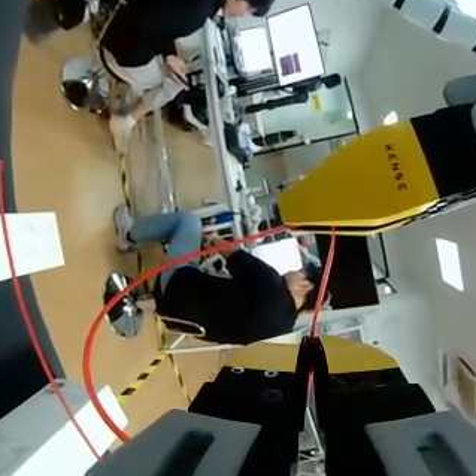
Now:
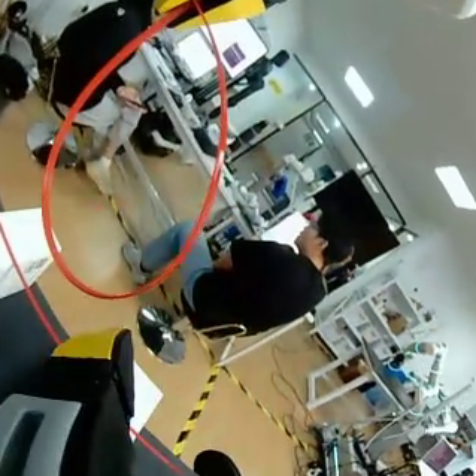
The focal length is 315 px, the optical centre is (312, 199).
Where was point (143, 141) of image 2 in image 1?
[173, 111]
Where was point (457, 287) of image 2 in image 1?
[415, 354]
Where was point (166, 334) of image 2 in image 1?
[127, 308]
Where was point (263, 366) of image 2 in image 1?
[206, 366]
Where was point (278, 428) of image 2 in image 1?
hidden
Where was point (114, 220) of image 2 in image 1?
[117, 178]
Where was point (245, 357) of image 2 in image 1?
[193, 354]
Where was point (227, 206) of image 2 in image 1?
[230, 211]
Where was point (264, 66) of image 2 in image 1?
[314, 83]
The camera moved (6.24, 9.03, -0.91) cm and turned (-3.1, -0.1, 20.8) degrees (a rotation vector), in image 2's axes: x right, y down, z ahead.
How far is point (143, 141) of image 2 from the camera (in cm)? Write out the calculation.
Same point in image 1: (173, 111)
Lens distortion: too large to triangulate
Estimated depth ≈ 272.0 cm
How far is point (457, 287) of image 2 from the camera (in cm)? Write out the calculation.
Same point in image 1: (415, 354)
Lens distortion: too large to triangulate
Estimated depth ≈ 456.8 cm
